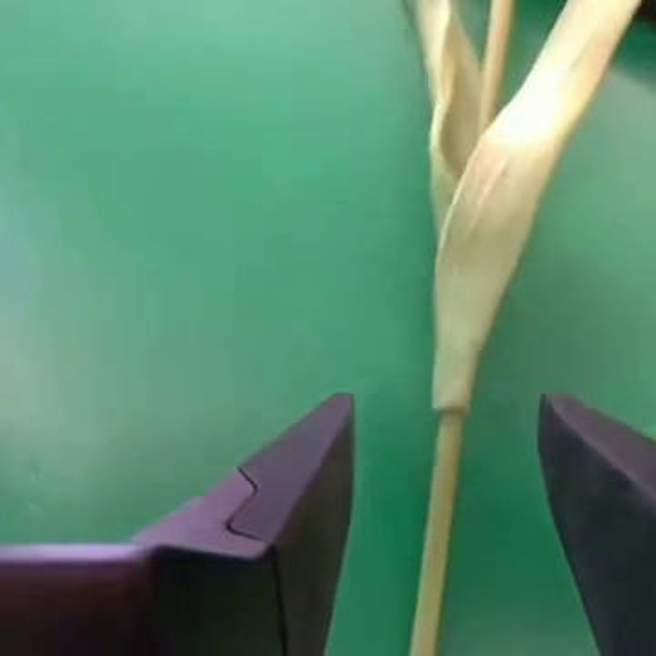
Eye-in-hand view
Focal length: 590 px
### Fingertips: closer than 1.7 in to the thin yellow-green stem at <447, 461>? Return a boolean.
true

